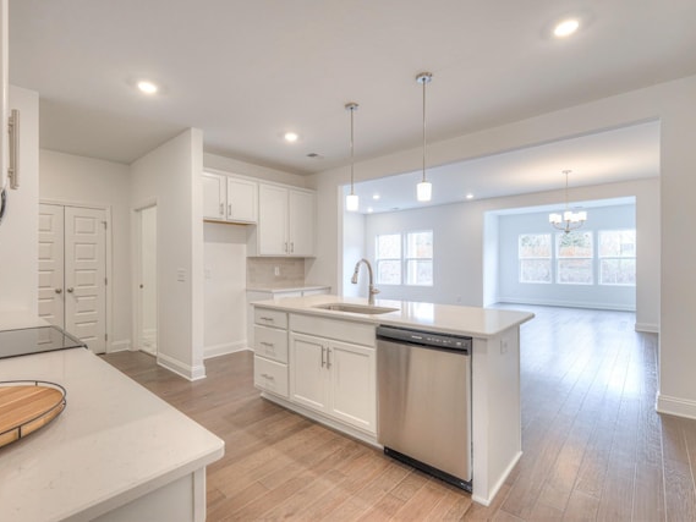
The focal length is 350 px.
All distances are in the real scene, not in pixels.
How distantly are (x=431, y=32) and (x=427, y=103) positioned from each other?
3.23 feet

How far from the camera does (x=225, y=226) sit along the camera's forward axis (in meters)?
4.86

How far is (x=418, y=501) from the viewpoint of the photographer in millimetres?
1863

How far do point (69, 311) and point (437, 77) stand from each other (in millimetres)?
5083

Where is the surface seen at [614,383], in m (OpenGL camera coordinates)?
(2.68, -1.23, -3.56)

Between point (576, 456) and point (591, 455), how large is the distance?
10 centimetres

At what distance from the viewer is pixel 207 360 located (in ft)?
14.7

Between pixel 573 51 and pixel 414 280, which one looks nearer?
pixel 573 51

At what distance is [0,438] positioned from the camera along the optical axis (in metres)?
0.73

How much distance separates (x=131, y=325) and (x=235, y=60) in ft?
13.6

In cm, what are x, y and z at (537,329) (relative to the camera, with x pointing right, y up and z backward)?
(335, -121, -626)

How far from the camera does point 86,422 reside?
88 cm

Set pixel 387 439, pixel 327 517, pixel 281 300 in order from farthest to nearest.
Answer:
pixel 281 300 → pixel 387 439 → pixel 327 517

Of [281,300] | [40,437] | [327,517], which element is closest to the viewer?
[40,437]

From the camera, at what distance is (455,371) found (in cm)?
190

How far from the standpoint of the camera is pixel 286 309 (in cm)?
285

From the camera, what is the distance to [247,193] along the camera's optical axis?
4.71m

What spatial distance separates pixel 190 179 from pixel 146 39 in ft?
5.31

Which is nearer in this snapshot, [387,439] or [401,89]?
[387,439]

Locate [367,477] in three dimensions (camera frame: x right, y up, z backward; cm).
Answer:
(11, -127, -207)

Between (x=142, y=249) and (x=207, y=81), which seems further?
(x=142, y=249)

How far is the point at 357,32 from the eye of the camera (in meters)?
2.22

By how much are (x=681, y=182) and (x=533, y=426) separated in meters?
2.26
